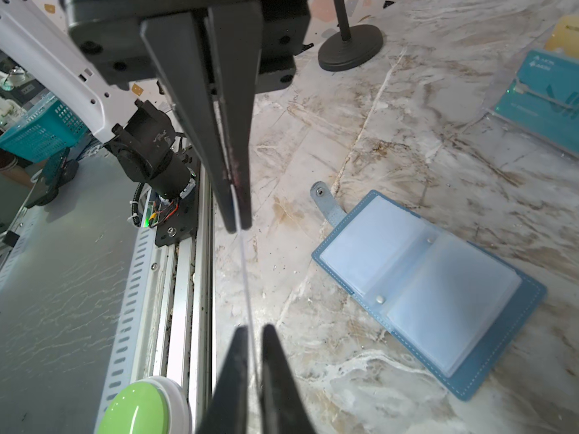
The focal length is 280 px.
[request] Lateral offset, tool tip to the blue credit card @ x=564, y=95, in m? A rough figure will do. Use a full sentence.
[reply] The lateral move that lines the hand up with the blue credit card @ x=564, y=95 is 0.29 meters right.
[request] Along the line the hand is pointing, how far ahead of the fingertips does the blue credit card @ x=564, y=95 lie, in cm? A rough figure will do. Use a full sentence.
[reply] Along where the gripper points, the separation between its tips and the blue credit card @ x=564, y=95 is 20 centimeters.
